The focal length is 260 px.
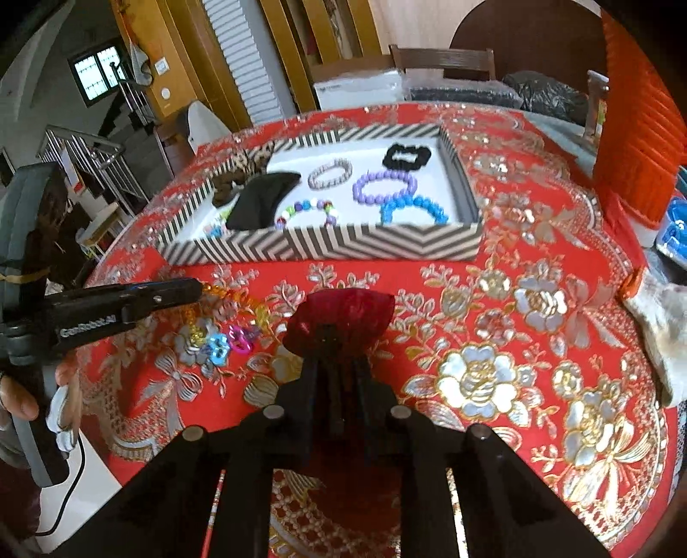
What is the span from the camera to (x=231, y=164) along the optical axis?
0.371 metres

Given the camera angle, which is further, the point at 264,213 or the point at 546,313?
the point at 264,213

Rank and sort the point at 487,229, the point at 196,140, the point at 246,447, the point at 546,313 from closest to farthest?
the point at 246,447 → the point at 546,313 → the point at 487,229 → the point at 196,140

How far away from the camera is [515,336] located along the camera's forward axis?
0.139 m

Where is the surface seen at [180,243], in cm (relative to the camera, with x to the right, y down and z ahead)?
(-15.6, -5.2, 23.5)

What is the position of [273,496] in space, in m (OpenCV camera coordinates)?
(-0.034, 0.117, 0.116)

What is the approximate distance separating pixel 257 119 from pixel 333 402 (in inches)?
54.82

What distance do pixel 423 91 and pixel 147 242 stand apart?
72.5 centimetres

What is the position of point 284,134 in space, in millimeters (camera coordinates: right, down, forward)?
(-104, -355, 501)

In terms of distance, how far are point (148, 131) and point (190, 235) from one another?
147.32 inches

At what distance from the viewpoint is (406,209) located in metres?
0.232

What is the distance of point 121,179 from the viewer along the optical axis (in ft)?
5.261

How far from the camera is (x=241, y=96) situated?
96.7 centimetres

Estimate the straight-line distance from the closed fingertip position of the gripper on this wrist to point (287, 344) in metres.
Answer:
0.031

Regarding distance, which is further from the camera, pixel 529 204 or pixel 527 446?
pixel 529 204

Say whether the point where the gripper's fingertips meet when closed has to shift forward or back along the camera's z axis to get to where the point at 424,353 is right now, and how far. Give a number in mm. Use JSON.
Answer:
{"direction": "forward", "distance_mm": 23}

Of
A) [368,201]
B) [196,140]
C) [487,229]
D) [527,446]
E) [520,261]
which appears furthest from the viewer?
[196,140]

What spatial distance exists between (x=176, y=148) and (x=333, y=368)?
1.511 meters

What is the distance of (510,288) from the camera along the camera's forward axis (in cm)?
16.0

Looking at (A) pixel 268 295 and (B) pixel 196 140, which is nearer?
(A) pixel 268 295

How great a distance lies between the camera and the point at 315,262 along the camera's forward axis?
8.69 inches

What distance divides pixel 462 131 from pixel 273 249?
37.7 cm

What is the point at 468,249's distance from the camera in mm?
172

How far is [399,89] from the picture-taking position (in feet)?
1.775

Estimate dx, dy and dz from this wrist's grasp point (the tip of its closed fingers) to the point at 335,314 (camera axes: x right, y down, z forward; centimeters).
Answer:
(0.1, -2.6, 0.3)

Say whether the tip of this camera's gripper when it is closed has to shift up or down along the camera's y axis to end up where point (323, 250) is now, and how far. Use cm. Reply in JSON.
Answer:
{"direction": "up", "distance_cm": 7.1}

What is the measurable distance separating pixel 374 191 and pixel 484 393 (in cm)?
22.1
